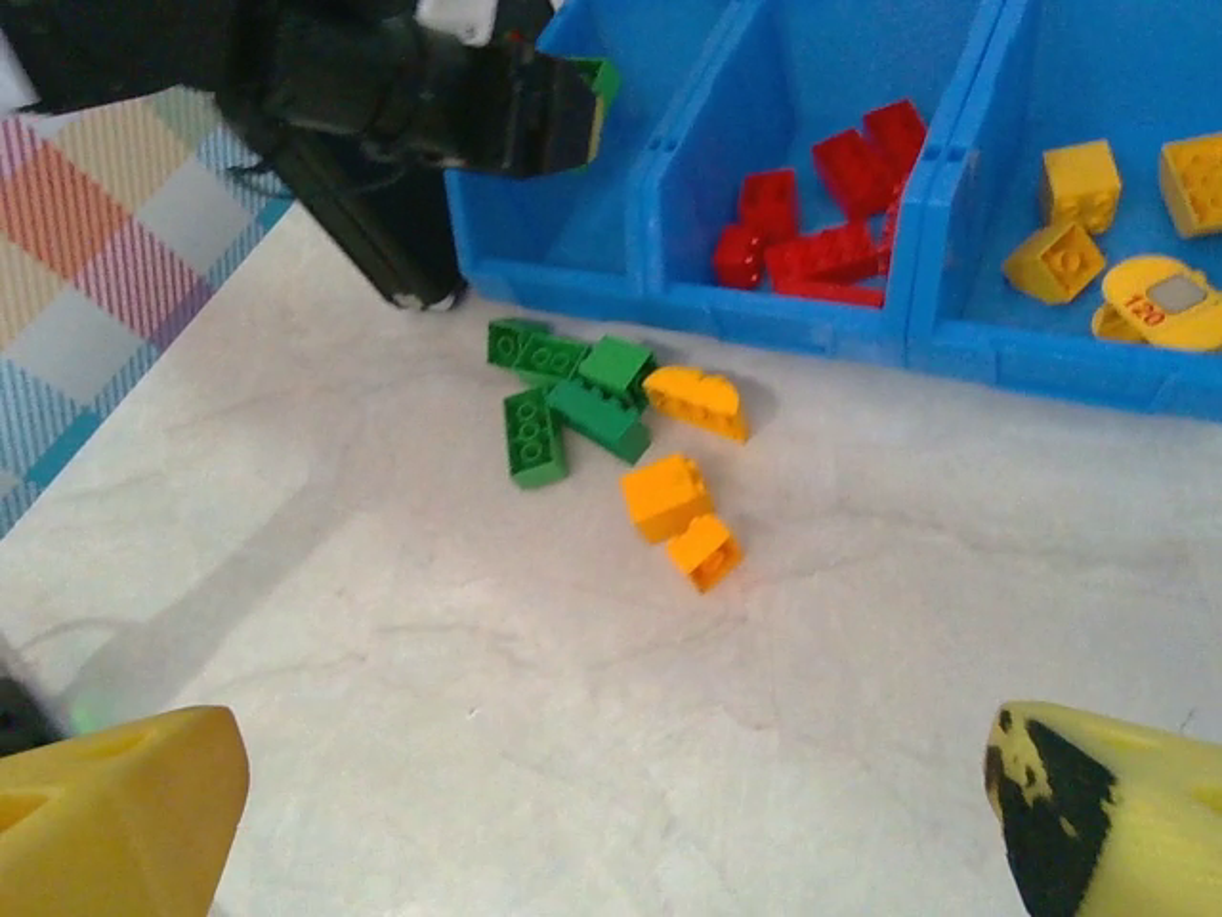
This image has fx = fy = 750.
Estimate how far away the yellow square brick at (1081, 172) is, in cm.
44.2
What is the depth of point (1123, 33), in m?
0.413
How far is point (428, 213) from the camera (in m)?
0.546
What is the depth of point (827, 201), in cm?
50.9
